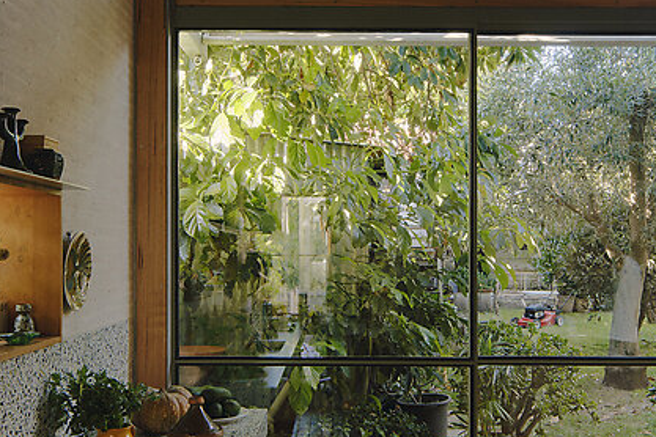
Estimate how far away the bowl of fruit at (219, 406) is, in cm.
316.2
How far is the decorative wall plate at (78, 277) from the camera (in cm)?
286.3
